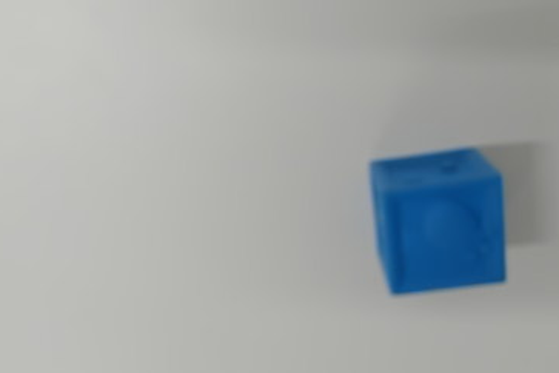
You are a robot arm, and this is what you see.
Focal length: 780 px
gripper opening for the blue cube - 57 millimetres
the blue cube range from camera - 357 millimetres
